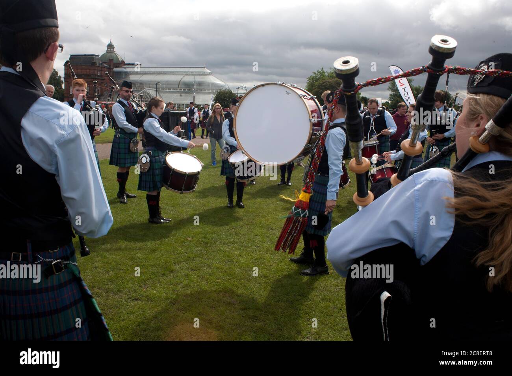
Compare the bass drum rim with point column 50, row 279: which one is closer to the camera?
Answer:
point column 50, row 279
what's the real distance point column 50, row 279 to the bass drum rim near column 305, row 105
Use feet. No need to be exact.
Answer:
7
How much is the distance from point column 36, row 6 to point column 5, row 262? Use feet. No need to be exact.
Answer:
4
Say whether point column 5, row 262 is located less than 5ft from the camera that shot this.
Answer:
Nope.
What distance is point column 36, row 6 from the camera at? Use feet. No need to be exact.
Answer:
7
Say the depth of point column 32, row 243. Use feet. No need to be exact.
Answer:
7
